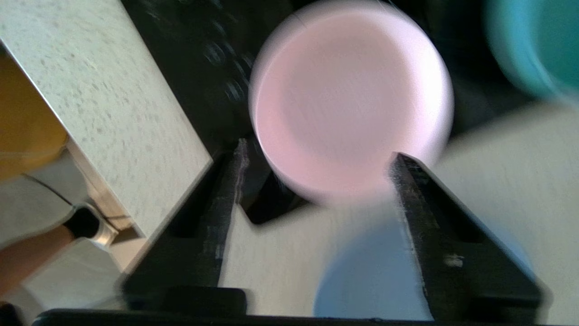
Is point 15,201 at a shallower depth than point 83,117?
no
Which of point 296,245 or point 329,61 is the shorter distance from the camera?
point 329,61
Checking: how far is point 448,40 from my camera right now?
around 23.5 centimeters
